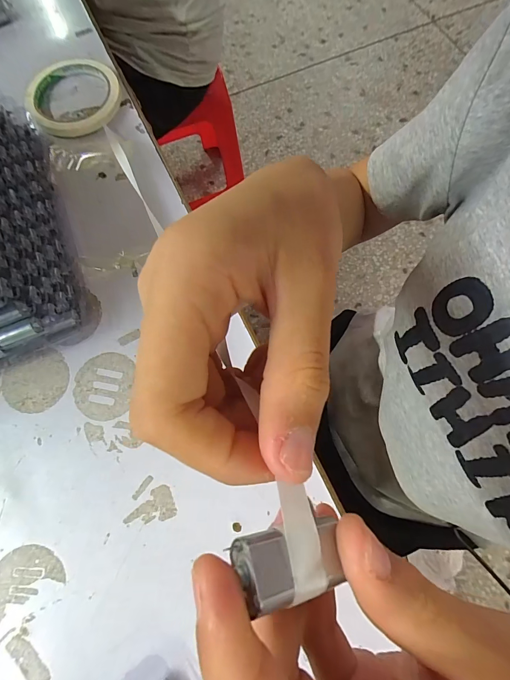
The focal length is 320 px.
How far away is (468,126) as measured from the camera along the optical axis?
189mm

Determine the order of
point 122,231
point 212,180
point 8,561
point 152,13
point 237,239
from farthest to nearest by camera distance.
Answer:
point 212,180 > point 152,13 > point 122,231 > point 8,561 > point 237,239

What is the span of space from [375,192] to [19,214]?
291 mm

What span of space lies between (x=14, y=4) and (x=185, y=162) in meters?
0.895

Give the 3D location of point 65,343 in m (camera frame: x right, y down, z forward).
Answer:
(-0.162, 0.003, 0.274)

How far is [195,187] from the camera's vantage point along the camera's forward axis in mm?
1182

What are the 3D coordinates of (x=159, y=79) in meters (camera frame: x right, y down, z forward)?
(-0.181, -0.495, 0.611)

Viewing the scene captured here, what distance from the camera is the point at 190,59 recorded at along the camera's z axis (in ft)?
2.028

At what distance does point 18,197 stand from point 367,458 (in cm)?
42.9

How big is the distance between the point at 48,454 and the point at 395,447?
295 millimetres

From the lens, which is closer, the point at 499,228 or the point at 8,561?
the point at 499,228

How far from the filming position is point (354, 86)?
129.7 centimetres

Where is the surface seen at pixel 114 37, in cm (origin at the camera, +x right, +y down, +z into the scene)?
(-24.4, -52.3, 55.6)

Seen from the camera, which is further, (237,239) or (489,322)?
(489,322)

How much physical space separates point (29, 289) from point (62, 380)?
0.076 m

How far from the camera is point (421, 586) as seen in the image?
3.05 inches

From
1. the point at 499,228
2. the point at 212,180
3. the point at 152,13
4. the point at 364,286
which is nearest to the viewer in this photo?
the point at 499,228

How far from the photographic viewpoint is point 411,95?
1272 mm

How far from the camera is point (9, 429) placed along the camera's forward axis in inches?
10.13

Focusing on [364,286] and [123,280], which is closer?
[123,280]

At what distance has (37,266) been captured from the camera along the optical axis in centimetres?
25.8

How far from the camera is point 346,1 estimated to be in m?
1.395

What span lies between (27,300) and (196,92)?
660 mm
